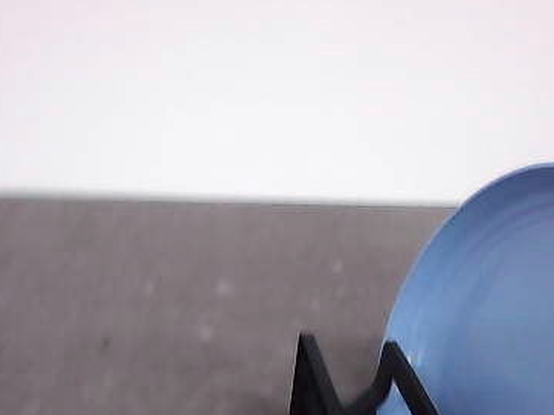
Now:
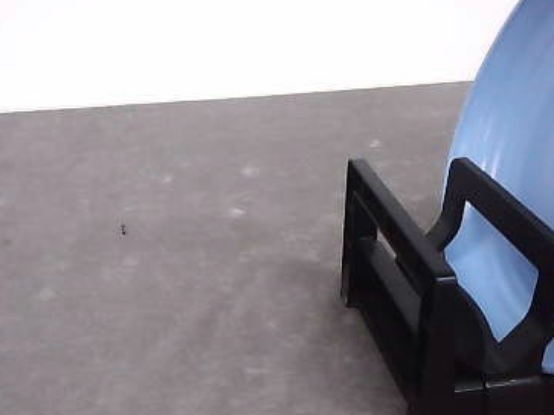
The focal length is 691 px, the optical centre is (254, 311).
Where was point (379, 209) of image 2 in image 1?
[316, 390]
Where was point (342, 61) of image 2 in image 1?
[320, 176]
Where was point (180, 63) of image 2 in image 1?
[173, 165]
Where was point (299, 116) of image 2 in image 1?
[276, 228]
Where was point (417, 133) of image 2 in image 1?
[378, 259]
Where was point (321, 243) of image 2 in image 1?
[276, 378]
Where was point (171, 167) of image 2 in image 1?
[154, 275]
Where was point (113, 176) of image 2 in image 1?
[101, 281]
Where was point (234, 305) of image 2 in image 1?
out of view
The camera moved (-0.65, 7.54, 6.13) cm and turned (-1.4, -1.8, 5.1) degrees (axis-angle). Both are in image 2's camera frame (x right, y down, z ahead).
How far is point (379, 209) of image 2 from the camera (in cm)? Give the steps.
In image 1: (316, 390)
Lens distortion: small
Corrected for the turn = (316, 390) rotated by (1.4, 1.8, -5.1) degrees = (344, 366)
Shift in y = 366 − 209 = 157 px
Pixels from centre = 366 − 311 = 55 px
Depth = (focal length × move down − pixels from centre × move ahead) / shift = (691 × 7.54 − 55 × 6.13) / 157 = (5210.14 − 337.15) / 157 = 4872.99 / 157 = 31.0 cm
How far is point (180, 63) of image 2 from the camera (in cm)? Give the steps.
In image 1: (173, 165)
Lens distortion: small
Corrected for the turn = (173, 165) rotated by (1.4, 1.8, -5.1) degrees = (181, 155)
Shift in y = 155 − 63 = 92 px
Pixels from centre = 155 − 311 = -156 px
Depth = (focal length × move down − pixels from centre × move ahead) / shift = (691 × 7.54 − (-156) × 6.13) / 92 = (5210.14 − (-956.28)) / 92 = 6166.42 / 92 = 67.0 cm
